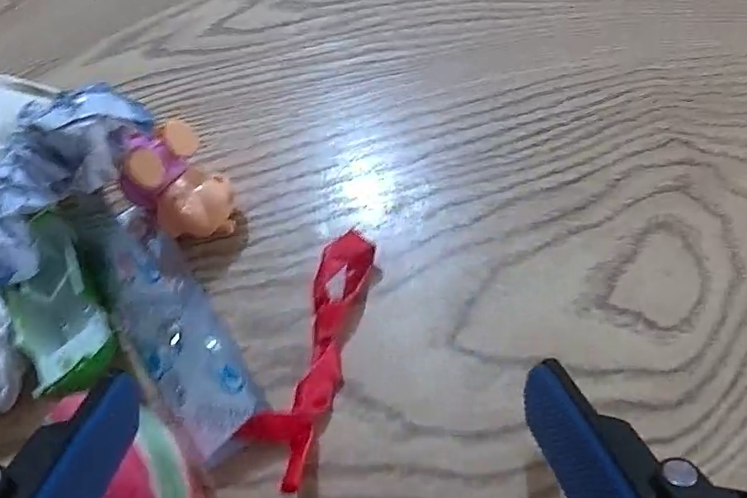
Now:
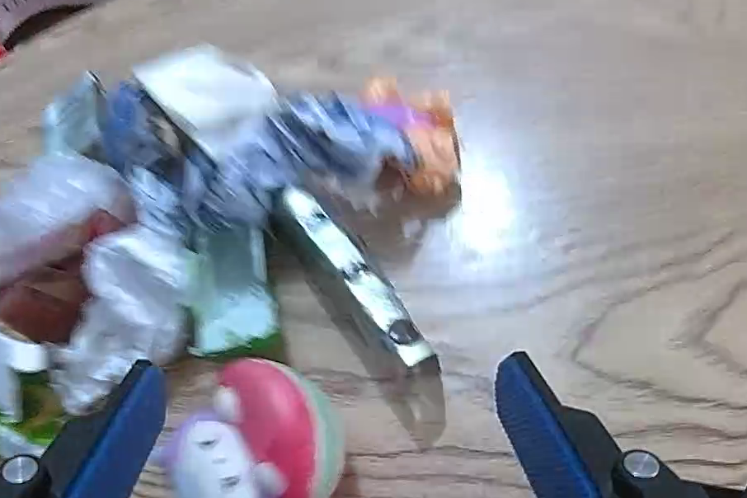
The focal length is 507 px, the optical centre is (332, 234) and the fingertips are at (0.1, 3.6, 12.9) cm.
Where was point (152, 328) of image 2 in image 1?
out of view
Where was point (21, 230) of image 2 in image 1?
out of view
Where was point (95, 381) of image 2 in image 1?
out of view
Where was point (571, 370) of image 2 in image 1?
[453, 358]
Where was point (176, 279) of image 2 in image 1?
out of view
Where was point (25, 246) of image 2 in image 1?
out of view
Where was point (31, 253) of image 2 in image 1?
out of view
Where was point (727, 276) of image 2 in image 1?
[630, 221]
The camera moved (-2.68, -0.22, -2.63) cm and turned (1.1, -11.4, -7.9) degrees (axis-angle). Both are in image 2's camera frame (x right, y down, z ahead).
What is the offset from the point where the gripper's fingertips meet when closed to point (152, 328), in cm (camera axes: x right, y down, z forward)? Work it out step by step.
Same point in image 1: out of view, so can't triangulate
Estimated depth ~ 19.6 cm
Right of the camera ~ -7.4 cm
Down from the camera ~ 3.8 cm
From the fingertips = (right, down, depth) - fingertips = (-7.4, 3.8, 19.6) - (0.1, 3.6, 12.9) = (-7.5, 0.2, 6.7) cm
Between the fingers? no
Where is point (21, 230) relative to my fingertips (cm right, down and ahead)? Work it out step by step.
Same point in image 1: out of view, so can't triangulate
Estimated depth ~ 21.5 cm
Right of the camera ~ -15.3 cm
Down from the camera ~ -0.2 cm
From the fingertips = (right, down, depth) - fingertips = (-15.3, -0.2, 21.5) - (0.1, 3.6, 12.9) = (-15.4, -3.8, 8.6) cm
Between the fingers? no
